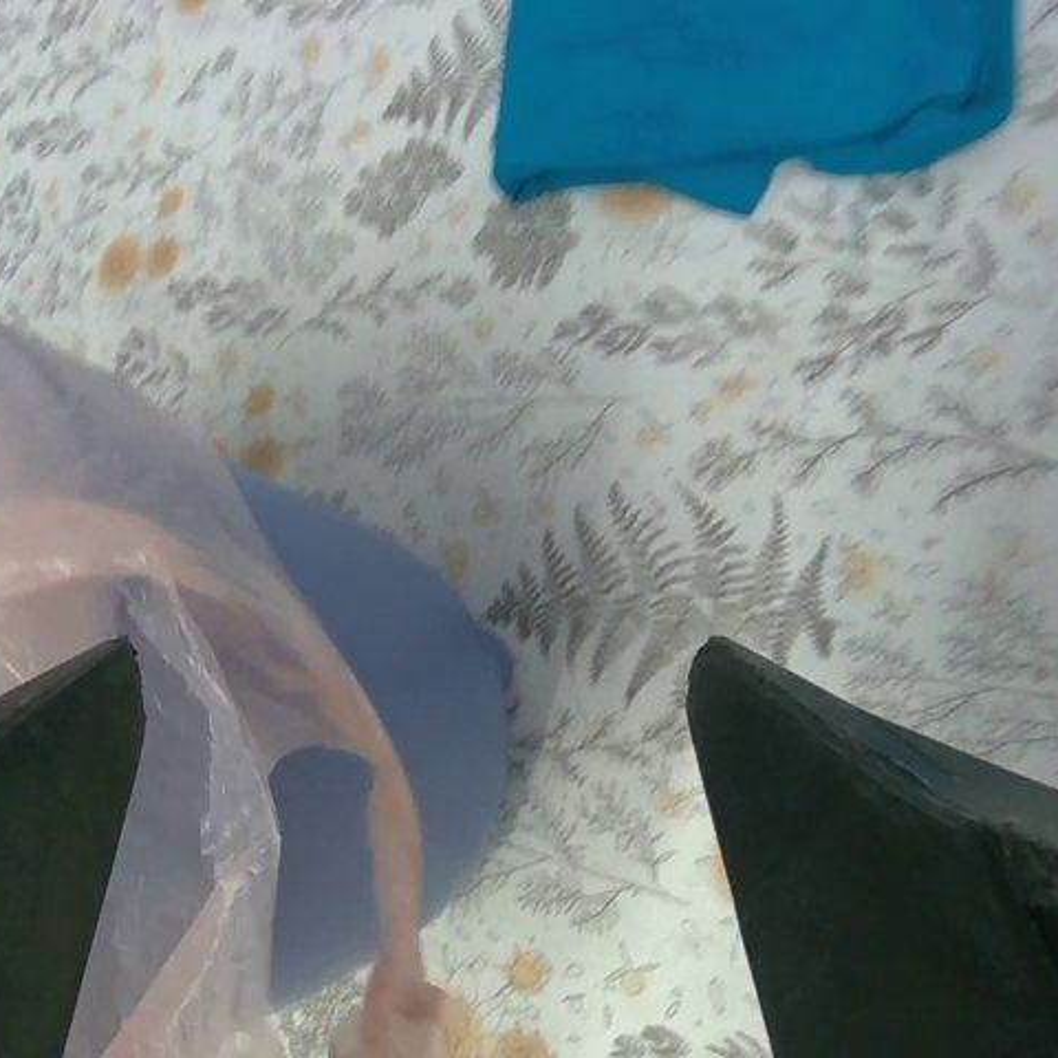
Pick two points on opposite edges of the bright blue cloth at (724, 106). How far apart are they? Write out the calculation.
Physical size ≈ 22.6 cm
Opposite edges: (501, 106), (1010, 106)
Apparent size = 1010 - 501 = 509 px
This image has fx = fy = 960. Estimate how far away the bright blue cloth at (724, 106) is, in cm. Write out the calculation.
Depth = focal length * physical size / apparent size = 960 * 22.6 / 509 = 42.6 cm
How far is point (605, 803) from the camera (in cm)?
41.5
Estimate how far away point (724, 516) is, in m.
0.411
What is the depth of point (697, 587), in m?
0.412
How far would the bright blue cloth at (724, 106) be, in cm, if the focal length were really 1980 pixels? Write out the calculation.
Depth = focal length * physical size / apparent size = 1980 * 22.6 / 509 = 87.9 cm
